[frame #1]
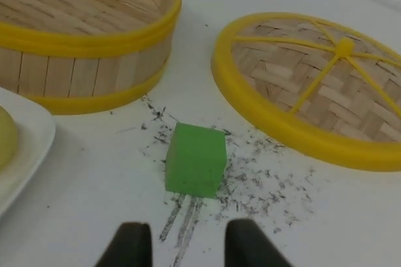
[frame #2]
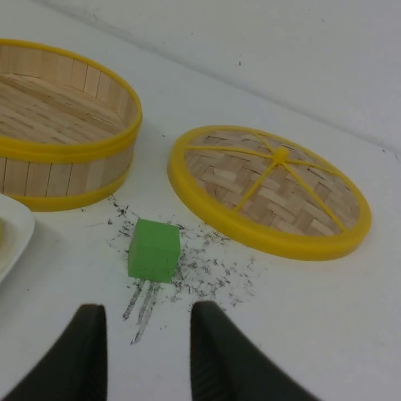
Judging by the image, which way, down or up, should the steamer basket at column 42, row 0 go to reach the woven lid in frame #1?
Down.

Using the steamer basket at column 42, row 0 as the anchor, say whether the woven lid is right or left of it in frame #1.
Right.

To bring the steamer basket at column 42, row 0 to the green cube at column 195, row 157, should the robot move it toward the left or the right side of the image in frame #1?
Right.

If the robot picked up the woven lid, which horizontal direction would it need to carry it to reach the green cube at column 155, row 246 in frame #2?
Left.

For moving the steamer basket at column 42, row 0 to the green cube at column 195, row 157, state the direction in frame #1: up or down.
Down.

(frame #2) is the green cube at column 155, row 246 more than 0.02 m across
Yes.

